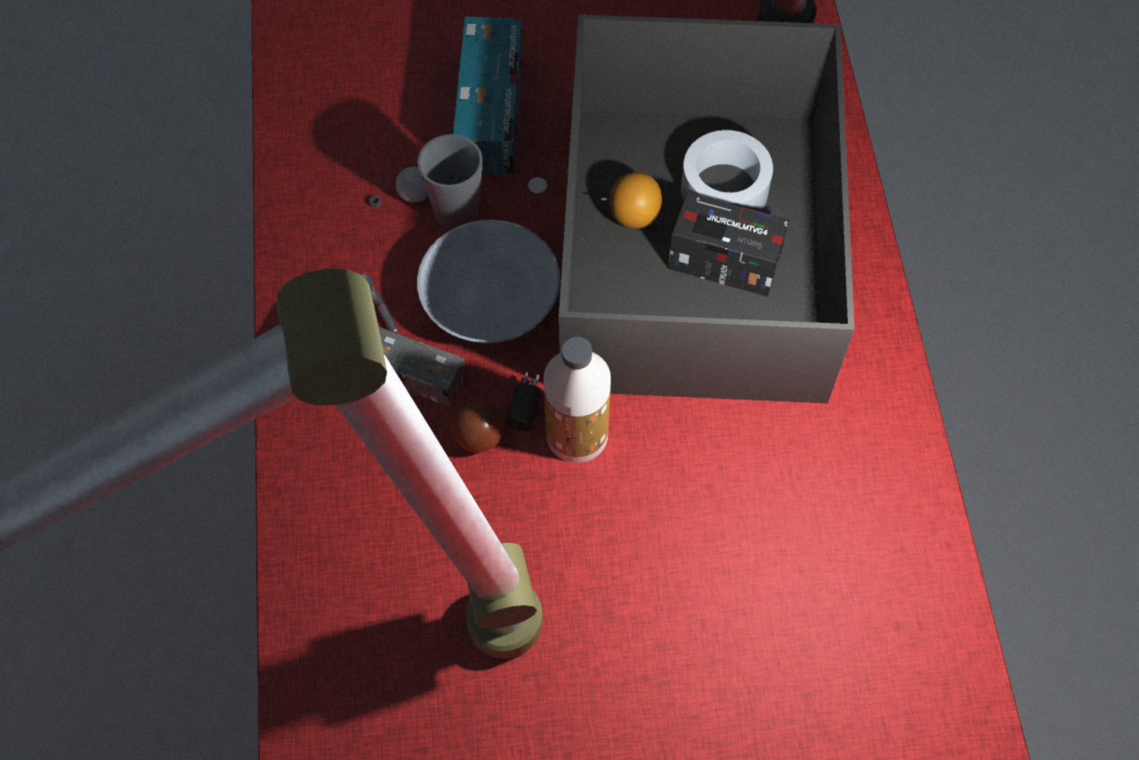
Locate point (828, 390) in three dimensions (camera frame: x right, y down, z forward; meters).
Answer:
(0.285, 0.011, 1.545)

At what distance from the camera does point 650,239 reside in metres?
1.671

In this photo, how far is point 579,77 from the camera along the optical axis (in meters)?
1.572

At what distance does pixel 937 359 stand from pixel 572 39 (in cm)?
107.3

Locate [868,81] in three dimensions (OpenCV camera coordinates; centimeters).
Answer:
(60.7, -60.5, 284.7)

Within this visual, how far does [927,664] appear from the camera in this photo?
1438mm

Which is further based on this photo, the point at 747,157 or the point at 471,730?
the point at 747,157

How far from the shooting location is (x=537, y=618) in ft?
4.677

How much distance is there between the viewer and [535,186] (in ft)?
5.604

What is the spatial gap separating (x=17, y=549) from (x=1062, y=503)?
1797mm

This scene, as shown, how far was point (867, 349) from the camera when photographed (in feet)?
5.267

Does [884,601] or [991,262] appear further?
[991,262]

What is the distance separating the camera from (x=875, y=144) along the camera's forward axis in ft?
9.103

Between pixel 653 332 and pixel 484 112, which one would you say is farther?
pixel 484 112

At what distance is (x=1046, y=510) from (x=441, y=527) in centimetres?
159.0

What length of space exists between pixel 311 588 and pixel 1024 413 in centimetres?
150.1

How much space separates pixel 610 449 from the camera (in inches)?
61.00
